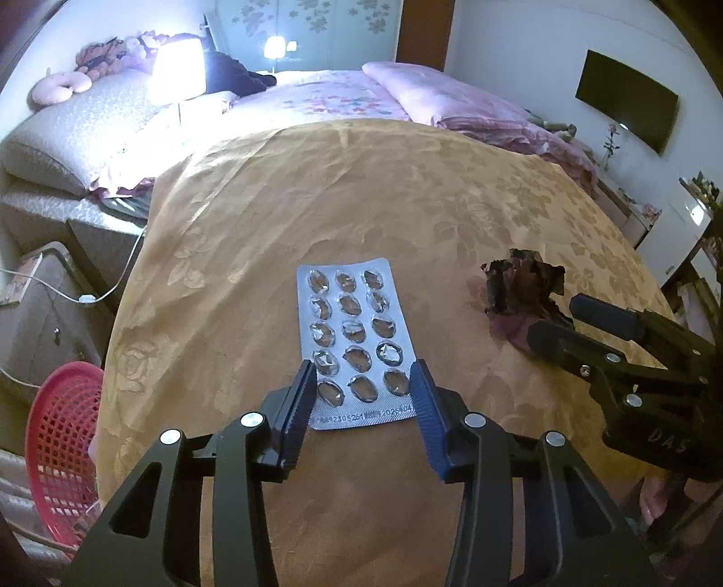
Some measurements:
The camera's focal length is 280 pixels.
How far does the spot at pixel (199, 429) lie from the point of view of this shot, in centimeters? 10.5
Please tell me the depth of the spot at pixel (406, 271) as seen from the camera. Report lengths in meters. 0.175
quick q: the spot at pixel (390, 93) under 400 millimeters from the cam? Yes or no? No
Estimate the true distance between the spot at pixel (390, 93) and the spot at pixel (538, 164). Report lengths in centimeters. 104.8
